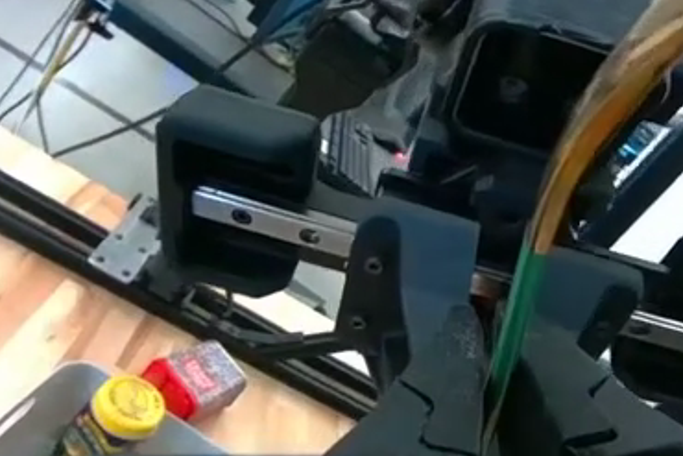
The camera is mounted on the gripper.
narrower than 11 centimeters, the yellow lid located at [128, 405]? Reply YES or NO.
YES
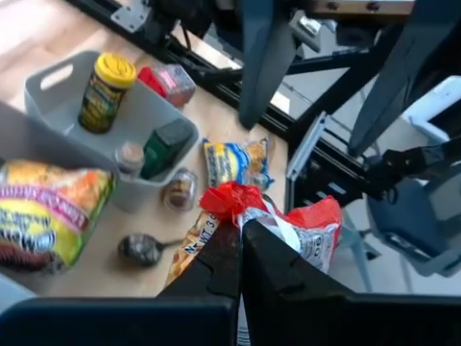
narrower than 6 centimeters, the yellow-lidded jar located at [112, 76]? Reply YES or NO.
YES
